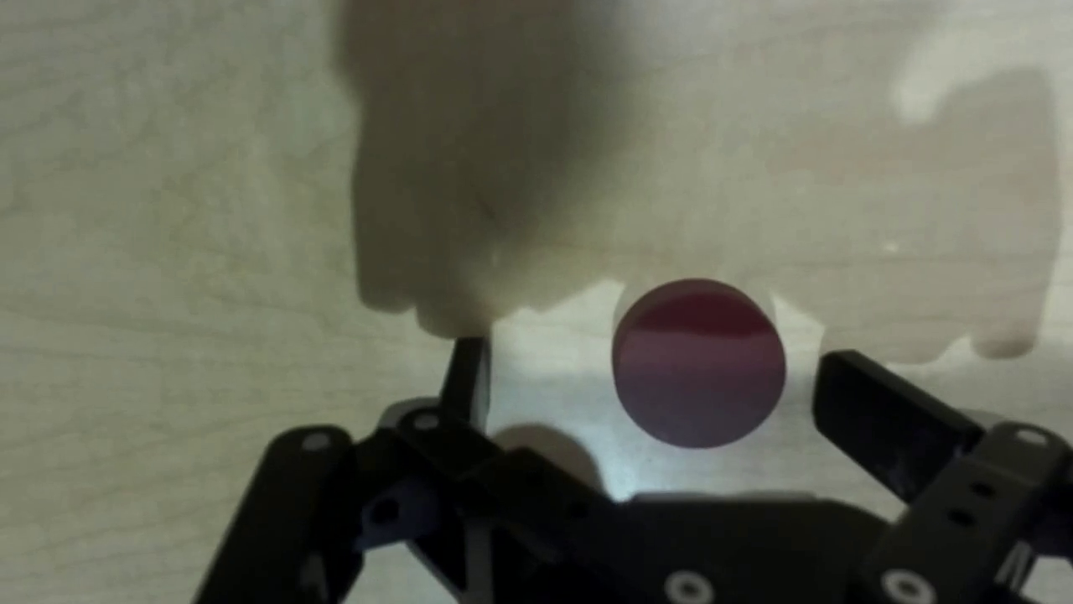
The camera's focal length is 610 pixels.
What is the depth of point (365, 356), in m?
0.160
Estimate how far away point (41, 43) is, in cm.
14.6
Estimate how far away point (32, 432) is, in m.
0.173
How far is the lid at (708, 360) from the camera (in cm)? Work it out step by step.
Physical size: about 3.8 cm
Edge pixels: (614, 384), (781, 342)
Size in pixels = sqrt((781 - 614)^2 + (384 - 342)^2) = 172 px
Distance = focal length * physical size / size in pixels = 610 * 3.8 / 172 = 13.5 cm
